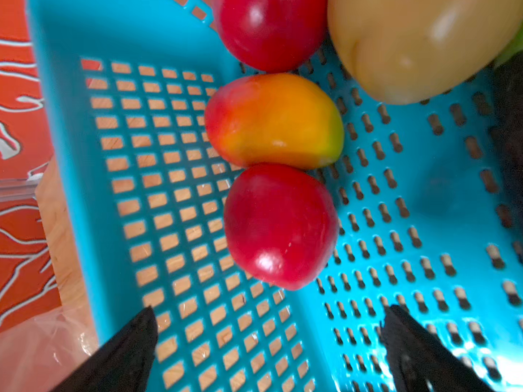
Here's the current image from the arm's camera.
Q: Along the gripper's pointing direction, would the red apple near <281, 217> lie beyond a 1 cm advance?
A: yes
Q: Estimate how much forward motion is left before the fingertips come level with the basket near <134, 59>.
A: 9.9 cm
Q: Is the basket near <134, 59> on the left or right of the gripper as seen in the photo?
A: left
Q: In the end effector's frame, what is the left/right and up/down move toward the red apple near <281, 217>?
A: right by 0.6 cm / up by 2.4 cm
